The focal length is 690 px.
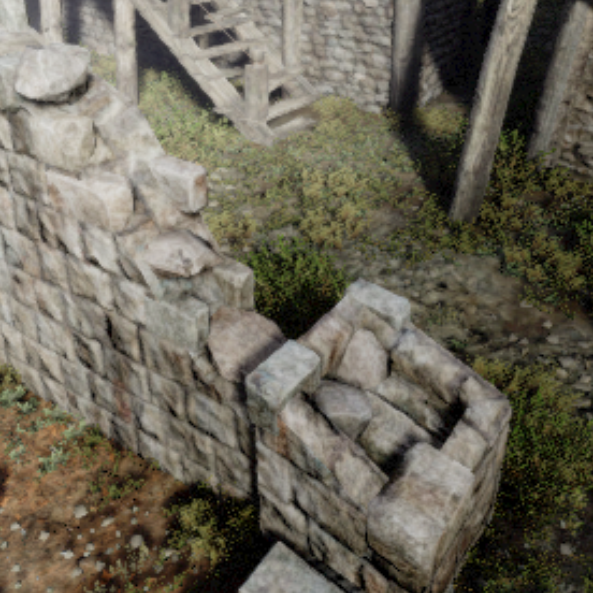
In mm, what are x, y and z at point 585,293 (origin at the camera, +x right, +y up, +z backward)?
(3469, 83, -8310)

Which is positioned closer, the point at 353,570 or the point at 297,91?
the point at 353,570

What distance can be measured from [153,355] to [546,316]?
15.2 ft

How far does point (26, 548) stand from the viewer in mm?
6135

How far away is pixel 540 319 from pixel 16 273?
5.69 m

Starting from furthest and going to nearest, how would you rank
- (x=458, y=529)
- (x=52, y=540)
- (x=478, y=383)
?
(x=52, y=540), (x=478, y=383), (x=458, y=529)

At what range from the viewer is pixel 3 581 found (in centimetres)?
585

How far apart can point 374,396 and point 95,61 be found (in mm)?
14621

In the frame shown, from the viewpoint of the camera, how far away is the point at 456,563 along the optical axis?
5.13m

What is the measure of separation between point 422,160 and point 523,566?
7.53 m

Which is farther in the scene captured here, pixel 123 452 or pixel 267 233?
pixel 267 233

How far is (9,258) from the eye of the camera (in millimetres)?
6652

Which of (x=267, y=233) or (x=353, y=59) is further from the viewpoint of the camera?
(x=353, y=59)

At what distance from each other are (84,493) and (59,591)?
1031 mm

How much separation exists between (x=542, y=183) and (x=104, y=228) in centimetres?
728

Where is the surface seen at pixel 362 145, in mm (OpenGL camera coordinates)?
(1179, 2745, -12012)

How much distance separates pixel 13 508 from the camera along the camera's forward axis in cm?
651

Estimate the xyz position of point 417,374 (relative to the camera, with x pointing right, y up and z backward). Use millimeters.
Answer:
(905, -546, -5260)

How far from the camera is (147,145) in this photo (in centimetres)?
558

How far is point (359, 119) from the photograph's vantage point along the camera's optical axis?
12.9m

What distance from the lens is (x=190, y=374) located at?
5681 millimetres

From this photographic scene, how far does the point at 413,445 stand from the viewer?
474 cm

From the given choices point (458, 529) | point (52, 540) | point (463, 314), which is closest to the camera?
point (458, 529)
